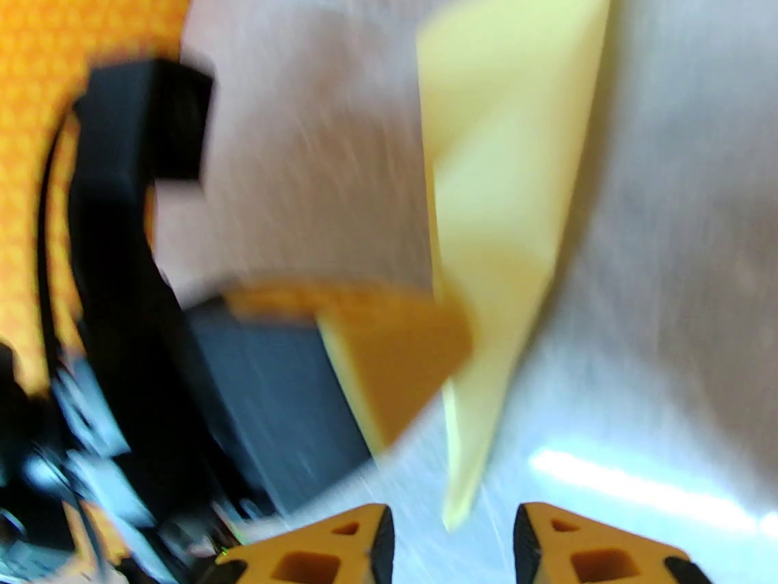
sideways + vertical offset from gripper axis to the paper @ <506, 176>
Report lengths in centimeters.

right by 1.7 cm, up by 4.9 cm

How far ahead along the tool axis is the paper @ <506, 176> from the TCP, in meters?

approximately 0.082 m

